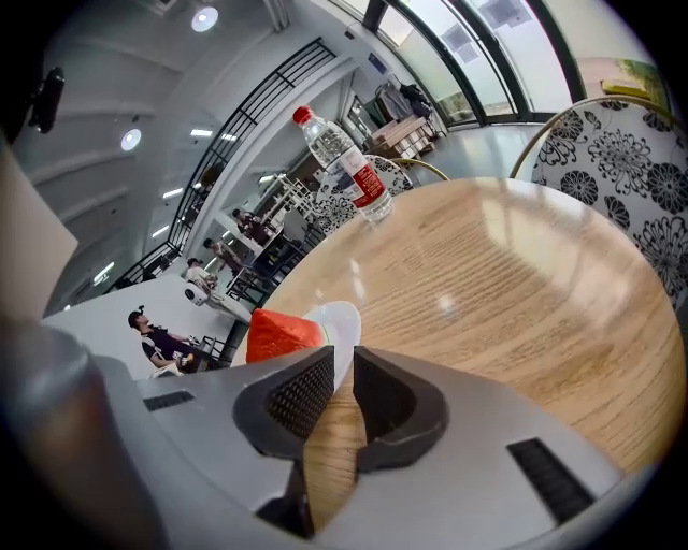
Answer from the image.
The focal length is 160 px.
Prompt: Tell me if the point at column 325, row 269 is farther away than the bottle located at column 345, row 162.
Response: yes

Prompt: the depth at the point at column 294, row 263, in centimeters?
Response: Roughly 226.5 centimeters.

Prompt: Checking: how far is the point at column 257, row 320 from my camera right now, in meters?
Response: It's roughly 0.122 meters from the lens.

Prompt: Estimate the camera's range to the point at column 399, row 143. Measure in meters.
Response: 1.992 meters, roughly.

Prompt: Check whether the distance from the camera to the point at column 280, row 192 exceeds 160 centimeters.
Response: yes

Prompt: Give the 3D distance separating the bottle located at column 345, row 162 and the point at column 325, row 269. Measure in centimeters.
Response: Somewhere around 17.7 centimeters.

